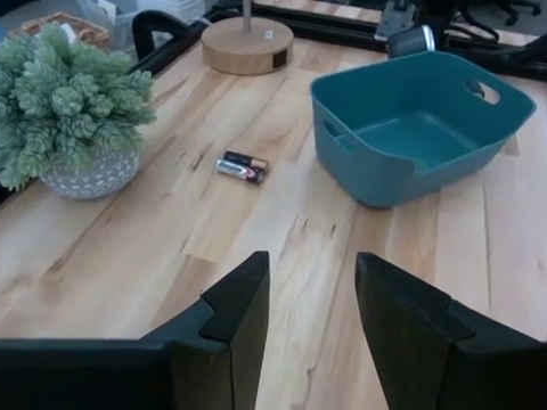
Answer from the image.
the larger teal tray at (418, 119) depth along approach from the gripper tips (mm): 377
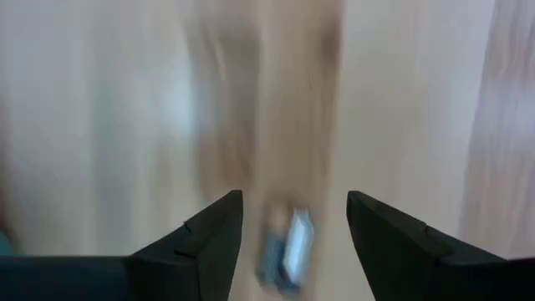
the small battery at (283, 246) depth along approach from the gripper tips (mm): 34
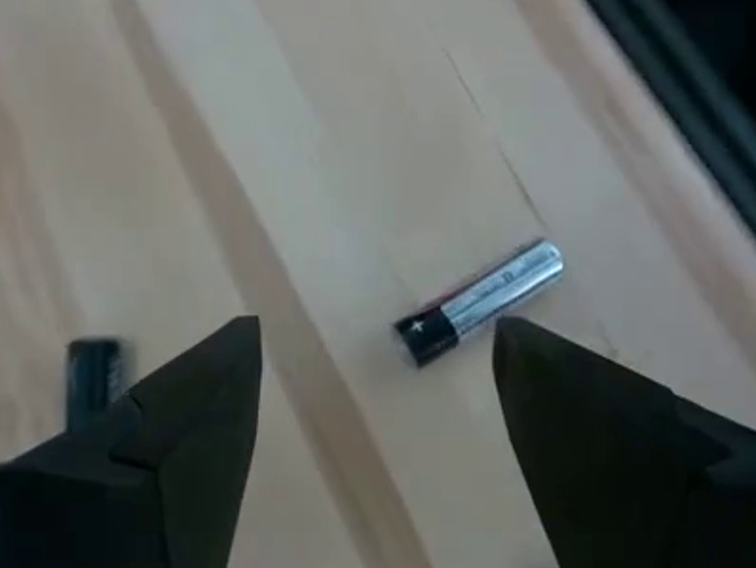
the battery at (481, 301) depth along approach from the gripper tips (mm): 53
